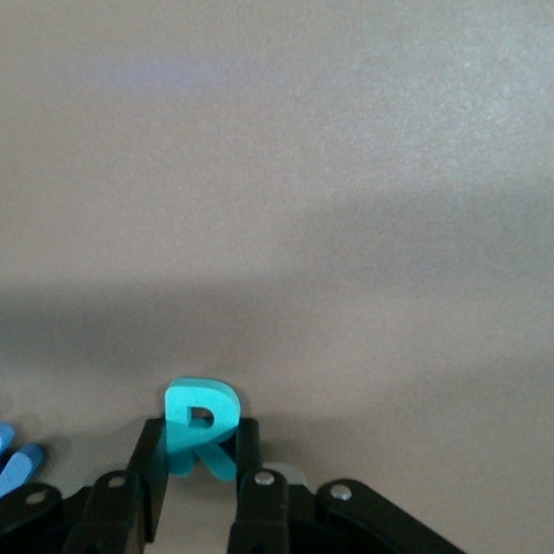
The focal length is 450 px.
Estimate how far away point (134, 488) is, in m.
0.113
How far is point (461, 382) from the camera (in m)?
0.146
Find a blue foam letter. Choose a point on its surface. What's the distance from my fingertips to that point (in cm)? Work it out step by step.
Where the fingertips would meet: pixel (201, 441), depth ≈ 16.4 cm
Blue foam letter: pixel (191, 438), depth ≈ 15.3 cm
Ahead = object depth - fingertip depth = 15.3 - 16.4 = -1.1 cm
Right of the fingertips ≈ -0.3 cm
Down from the fingertips ≈ -0.5 cm
Straight-line distance = √(ahead² + right² + down²) = √((-1.1)² + (-0.3)² + (-0.5)²) = 1.2 cm
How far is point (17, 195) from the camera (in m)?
0.160
